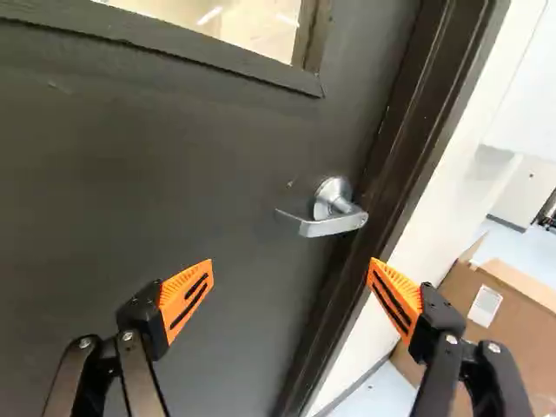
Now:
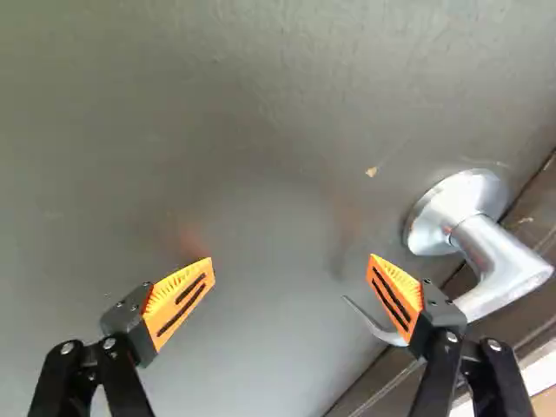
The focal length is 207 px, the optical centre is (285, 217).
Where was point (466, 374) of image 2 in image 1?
on the gripper
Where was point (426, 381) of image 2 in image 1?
on the gripper
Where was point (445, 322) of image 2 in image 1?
on the gripper
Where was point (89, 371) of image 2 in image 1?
on the gripper
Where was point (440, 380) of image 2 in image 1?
on the gripper
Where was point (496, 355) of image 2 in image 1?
on the gripper
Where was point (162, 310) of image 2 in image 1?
moved
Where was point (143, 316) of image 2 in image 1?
moved
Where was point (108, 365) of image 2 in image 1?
on the gripper
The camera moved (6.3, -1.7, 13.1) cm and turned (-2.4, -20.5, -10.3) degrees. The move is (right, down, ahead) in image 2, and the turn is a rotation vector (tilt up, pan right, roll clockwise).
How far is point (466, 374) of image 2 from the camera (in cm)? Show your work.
In image 1: it moves with the camera, so can't triangulate
Estimated depth ≈ 10.1 cm
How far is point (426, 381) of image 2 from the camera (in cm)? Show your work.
In image 1: it moves with the camera, so can't triangulate
Estimated depth ≈ 8.4 cm
